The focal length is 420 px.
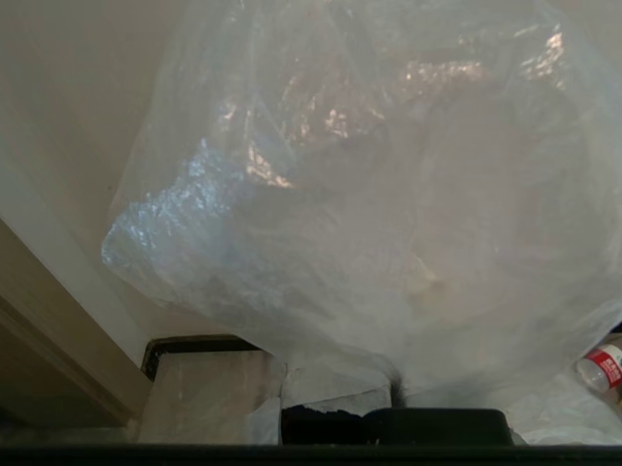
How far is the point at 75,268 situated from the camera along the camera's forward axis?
66.1cm

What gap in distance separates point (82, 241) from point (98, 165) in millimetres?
166

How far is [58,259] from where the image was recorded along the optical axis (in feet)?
2.060

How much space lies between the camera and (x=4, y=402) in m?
0.710

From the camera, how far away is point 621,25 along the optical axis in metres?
0.393

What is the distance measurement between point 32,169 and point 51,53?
7.16 inches

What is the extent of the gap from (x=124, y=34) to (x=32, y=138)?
0.201 meters

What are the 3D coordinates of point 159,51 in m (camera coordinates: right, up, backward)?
(-0.156, 0.189, -0.443)

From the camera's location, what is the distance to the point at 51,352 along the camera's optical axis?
601 mm

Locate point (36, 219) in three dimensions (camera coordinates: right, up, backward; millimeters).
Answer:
(-375, 18, -593)

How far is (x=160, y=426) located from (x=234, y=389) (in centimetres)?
14.1

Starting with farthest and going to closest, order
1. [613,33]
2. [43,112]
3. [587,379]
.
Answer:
[587,379], [43,112], [613,33]

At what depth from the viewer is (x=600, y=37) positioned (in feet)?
1.321

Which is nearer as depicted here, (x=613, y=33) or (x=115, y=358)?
(x=613, y=33)

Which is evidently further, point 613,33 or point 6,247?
point 6,247

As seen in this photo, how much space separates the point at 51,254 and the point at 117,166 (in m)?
0.176

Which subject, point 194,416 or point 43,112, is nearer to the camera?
point 43,112

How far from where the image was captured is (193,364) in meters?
0.843

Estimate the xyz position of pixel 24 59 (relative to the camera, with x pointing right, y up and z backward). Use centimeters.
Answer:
(-30.2, 18.4, -46.0)

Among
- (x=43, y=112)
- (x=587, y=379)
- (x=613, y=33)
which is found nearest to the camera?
(x=613, y=33)

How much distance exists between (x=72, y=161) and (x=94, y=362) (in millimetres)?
318

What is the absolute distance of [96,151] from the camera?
53.9 cm

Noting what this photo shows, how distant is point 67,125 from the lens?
20.28 inches
